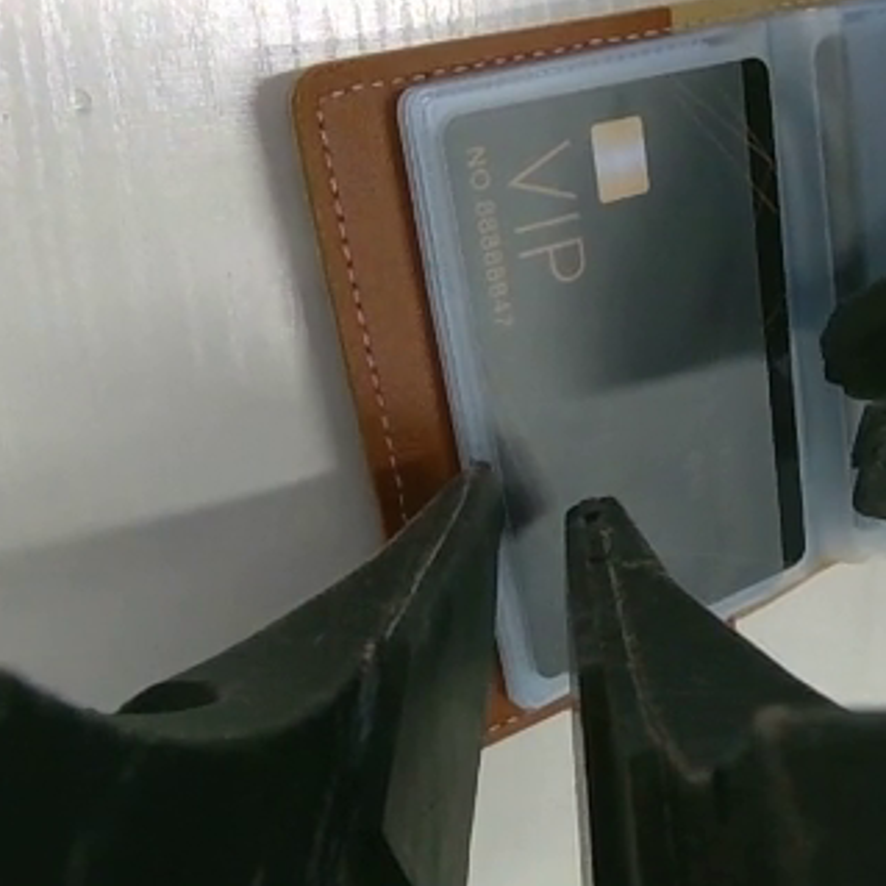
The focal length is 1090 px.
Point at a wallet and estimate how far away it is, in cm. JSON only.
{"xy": [598, 226], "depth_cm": 15.5}
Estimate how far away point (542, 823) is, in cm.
18.3
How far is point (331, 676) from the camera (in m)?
0.08
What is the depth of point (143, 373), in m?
0.14
